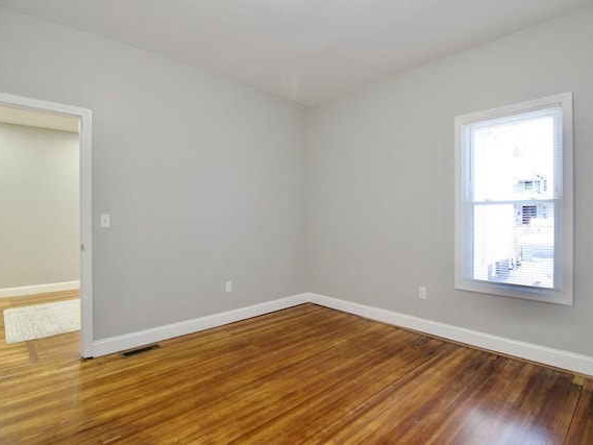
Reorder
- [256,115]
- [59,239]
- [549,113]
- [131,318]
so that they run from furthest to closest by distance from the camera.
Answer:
[59,239], [256,115], [131,318], [549,113]

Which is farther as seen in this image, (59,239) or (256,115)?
(59,239)

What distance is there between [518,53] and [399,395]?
307cm

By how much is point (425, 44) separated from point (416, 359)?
295cm

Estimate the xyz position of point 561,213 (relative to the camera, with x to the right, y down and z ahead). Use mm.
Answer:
(2185, -77, 2566)

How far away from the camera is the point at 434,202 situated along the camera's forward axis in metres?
3.40

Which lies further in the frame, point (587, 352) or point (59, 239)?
point (59, 239)

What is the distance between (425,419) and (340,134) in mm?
3415

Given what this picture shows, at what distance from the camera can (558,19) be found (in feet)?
8.46

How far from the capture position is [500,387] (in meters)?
2.35

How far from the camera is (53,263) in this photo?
219 inches

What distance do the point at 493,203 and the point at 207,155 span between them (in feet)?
10.0

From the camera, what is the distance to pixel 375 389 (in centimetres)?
235

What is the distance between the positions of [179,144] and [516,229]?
11.3 ft

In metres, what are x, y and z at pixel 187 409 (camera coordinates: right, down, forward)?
(-0.73, 1.24, 2.13)

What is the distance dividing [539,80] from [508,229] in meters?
1.32

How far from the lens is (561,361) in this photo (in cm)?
259

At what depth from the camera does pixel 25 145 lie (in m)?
5.34

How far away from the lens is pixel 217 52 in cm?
325

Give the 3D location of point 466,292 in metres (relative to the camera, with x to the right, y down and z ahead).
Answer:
(1.72, 0.71, 3.17)

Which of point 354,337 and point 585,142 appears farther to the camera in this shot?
point 354,337

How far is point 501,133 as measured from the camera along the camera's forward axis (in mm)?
2936

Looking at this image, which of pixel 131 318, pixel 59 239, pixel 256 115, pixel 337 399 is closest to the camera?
pixel 337 399
